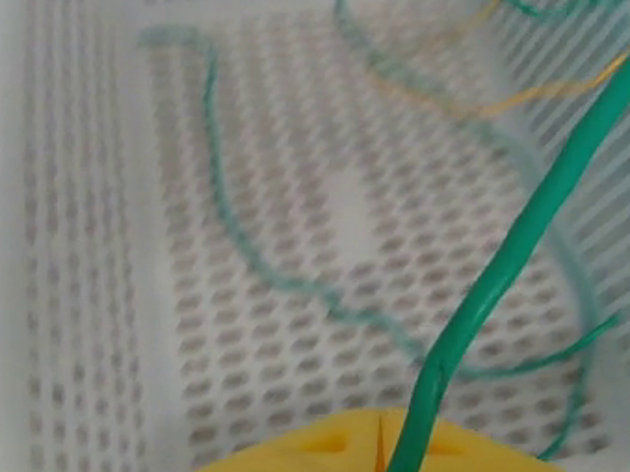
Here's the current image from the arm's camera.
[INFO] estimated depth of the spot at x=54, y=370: 9.5 inches.
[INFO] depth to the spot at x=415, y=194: 13.9 inches.
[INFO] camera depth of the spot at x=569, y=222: 13.2 inches.
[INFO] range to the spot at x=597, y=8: 11.8 inches.
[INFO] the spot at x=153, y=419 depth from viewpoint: 11.8 inches.
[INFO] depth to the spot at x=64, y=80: 12.2 inches.
